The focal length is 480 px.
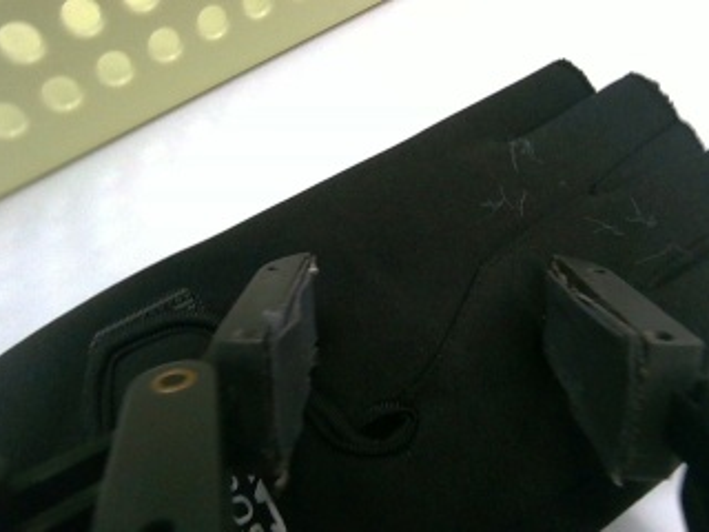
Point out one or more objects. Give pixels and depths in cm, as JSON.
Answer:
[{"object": "black fabric glove", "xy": [453, 233], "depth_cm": 11.0}]

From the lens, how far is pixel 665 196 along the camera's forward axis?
112 millimetres

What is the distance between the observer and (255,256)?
0.107 m

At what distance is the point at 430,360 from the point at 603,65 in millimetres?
120

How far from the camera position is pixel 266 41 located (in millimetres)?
153

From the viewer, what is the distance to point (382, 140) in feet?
0.454

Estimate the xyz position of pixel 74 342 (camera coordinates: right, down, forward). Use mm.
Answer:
(-54, 15, 97)

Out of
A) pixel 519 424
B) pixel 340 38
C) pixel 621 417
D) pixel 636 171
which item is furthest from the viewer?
pixel 340 38

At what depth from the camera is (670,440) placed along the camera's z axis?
6.5cm

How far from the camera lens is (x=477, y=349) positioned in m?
0.095

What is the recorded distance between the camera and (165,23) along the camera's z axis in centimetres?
13.0

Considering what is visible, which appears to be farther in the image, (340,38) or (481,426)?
(340,38)

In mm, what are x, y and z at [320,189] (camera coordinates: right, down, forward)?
(-8, -19, 123)

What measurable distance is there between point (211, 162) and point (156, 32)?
36mm

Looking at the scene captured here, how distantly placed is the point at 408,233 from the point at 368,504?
2.25 inches

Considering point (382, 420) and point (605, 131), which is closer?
point (382, 420)

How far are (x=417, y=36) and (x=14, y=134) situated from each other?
4.76 inches

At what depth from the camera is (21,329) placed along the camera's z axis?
4.81 inches
